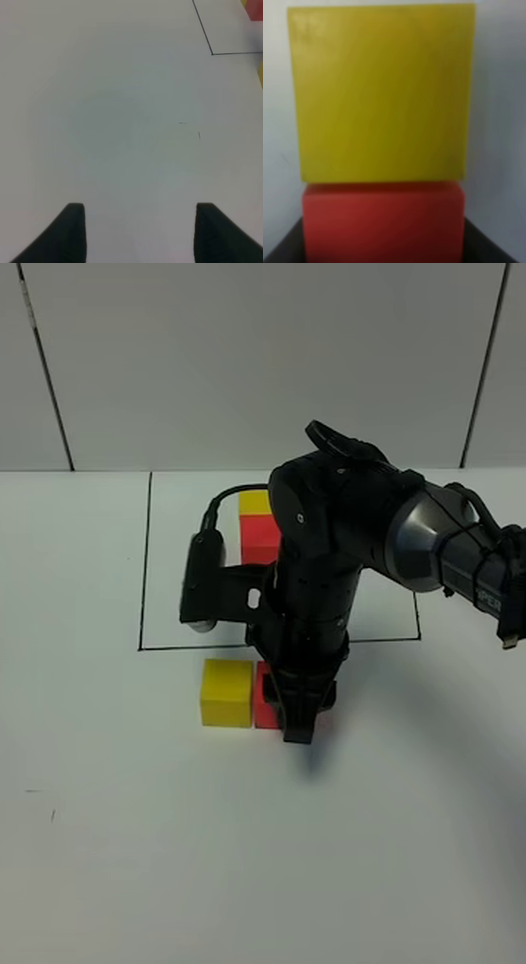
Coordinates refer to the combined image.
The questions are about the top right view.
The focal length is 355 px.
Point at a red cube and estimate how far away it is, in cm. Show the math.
Pixel: (383, 228)
Edges: (304, 231), (462, 231)
Apparent size = 462 - 304 = 158 px
True size ≈ 4.3 cm
Distance from the camera = focal length · true size / apparent size = 355 · 4.3 / 158 = 9.7 cm
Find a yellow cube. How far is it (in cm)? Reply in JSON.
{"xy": [383, 93], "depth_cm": 8.7}
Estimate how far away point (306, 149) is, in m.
0.091
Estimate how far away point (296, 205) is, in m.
0.122
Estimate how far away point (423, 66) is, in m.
0.085
